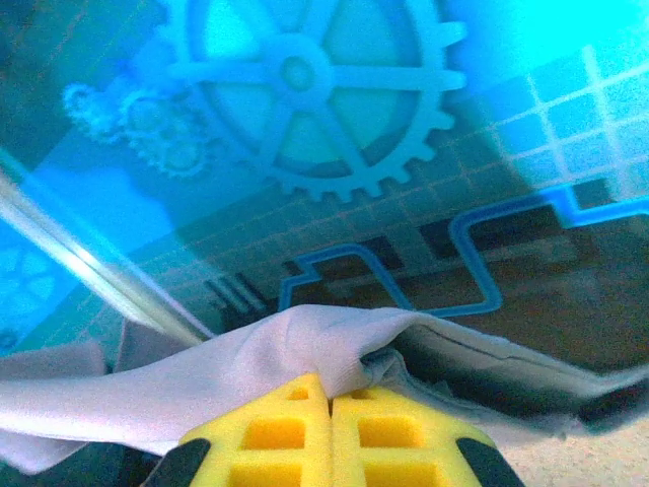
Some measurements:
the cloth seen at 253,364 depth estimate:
116 mm.
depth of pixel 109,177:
573 mm.
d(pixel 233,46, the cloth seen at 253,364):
336 mm.
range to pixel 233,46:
362 mm.
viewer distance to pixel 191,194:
534 mm.
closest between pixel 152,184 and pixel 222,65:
Pixel 222,65.
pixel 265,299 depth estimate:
654 mm.
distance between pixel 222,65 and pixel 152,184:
236 mm.
